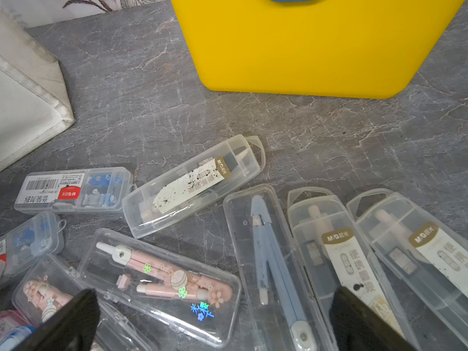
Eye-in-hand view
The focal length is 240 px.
Measured along the approach axis, the fingertips are short of the yellow box seen at x=350, y=43 by 14 centimetres.
The sideways correction needed to align the end effector with the yellow box seen at x=350, y=43 is 10 centimetres right.
Measured from the camera, the gold label seen at x=424, y=235 is 16 centimetres away.
Relative to the gripper, the gold label seen at x=424, y=235 is on the right.
